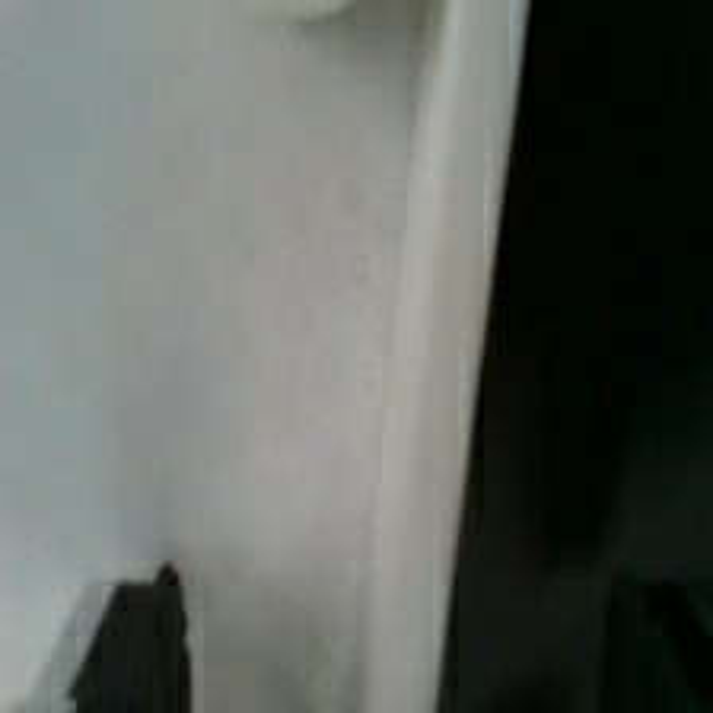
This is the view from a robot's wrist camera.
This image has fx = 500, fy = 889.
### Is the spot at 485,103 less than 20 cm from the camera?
Yes.

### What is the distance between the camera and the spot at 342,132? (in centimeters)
8.0 cm.

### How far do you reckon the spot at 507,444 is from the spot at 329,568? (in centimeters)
3.5 cm.

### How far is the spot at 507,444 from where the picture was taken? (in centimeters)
9.1 cm.

